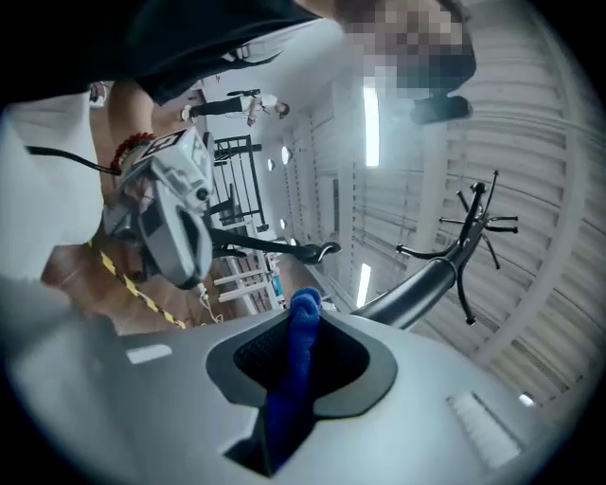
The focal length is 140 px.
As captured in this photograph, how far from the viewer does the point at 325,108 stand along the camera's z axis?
2.949 metres

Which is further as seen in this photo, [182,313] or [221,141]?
[221,141]

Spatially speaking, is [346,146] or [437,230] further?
[346,146]

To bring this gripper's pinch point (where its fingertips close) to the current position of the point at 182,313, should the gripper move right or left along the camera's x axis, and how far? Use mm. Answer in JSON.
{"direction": "left", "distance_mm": 925}

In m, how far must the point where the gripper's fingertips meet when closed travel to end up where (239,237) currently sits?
0.483

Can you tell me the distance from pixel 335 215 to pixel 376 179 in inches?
53.00

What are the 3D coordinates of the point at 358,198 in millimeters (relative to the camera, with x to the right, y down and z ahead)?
(1161, -928, 2978)

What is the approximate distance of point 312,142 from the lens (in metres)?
4.046

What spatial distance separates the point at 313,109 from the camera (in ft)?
11.105

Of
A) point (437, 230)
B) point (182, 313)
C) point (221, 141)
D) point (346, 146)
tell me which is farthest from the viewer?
point (346, 146)

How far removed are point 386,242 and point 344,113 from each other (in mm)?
2884

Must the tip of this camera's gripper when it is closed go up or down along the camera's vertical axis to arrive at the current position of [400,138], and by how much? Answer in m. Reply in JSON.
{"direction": "up", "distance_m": 1.615}

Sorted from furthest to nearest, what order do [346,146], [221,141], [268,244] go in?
1. [346,146]
2. [221,141]
3. [268,244]

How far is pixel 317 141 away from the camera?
3774mm

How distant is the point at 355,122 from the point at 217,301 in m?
3.915

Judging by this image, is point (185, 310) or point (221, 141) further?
point (221, 141)

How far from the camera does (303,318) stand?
0.097 m

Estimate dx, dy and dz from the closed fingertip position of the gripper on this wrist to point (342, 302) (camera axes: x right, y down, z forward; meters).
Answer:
(1.102, 1.803, 3.903)

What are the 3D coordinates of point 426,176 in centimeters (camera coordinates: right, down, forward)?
(140.3, -74.3, 128.6)

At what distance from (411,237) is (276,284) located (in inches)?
94.49

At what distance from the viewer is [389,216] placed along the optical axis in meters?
2.330

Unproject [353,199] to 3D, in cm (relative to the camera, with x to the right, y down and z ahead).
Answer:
(110.9, -95.2, 314.3)

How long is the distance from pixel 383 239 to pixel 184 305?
3067mm

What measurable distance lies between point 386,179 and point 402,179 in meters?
0.323

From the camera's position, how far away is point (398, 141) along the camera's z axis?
1.730 m

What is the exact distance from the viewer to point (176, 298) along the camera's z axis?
809mm

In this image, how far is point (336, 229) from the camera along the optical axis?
142.47 inches
